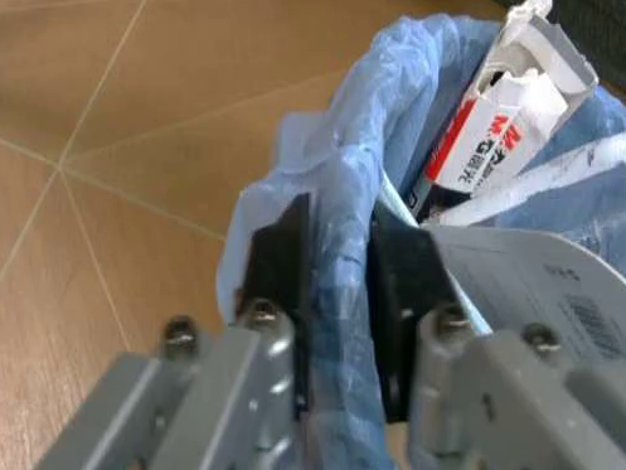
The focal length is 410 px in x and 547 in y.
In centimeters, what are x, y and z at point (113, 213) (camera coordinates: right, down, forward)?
(-17.5, -1.4, 35.3)

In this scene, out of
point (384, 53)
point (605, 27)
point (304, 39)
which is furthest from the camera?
point (605, 27)

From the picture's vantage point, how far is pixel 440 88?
0.505 ft

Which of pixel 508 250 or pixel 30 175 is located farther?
pixel 30 175

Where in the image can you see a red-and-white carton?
(496, 126)

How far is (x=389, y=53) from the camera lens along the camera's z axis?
0.131 metres

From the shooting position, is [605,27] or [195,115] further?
[605,27]

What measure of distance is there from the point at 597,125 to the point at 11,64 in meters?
0.455

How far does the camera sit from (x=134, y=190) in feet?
1.206

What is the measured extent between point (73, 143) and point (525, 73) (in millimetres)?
366

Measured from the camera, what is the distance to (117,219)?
35.2 cm

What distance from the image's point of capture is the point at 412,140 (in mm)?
155

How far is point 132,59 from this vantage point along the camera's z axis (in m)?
0.420

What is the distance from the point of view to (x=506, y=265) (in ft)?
0.439

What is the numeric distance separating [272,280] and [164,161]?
1.069ft

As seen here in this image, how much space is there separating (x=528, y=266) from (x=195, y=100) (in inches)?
14.83

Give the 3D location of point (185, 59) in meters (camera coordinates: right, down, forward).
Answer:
(-0.142, -0.147, 0.447)

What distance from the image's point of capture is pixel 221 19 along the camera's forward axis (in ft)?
1.614
